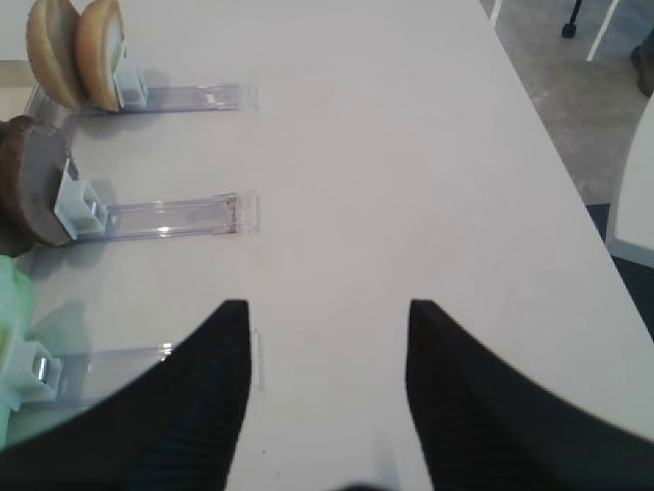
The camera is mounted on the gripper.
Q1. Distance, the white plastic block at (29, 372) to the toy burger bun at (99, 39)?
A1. 26.1 centimetres.

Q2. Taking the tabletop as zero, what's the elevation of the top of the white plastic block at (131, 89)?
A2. 4.9 centimetres.

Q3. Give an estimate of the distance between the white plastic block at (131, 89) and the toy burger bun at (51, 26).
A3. 8.2 centimetres.

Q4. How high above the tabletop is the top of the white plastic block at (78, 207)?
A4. 4.5 centimetres.

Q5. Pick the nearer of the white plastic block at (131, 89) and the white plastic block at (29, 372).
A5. The white plastic block at (29, 372).

